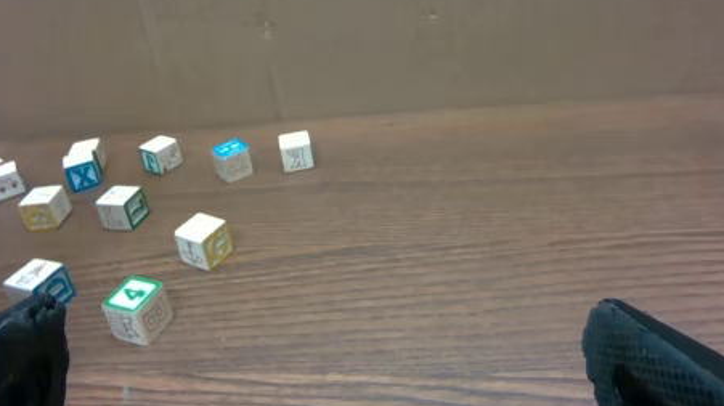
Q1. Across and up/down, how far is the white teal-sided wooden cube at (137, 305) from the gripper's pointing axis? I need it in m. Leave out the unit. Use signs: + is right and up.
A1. [-0.13, -0.17]

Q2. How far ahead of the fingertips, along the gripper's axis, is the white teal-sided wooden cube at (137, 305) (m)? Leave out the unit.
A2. 0.19

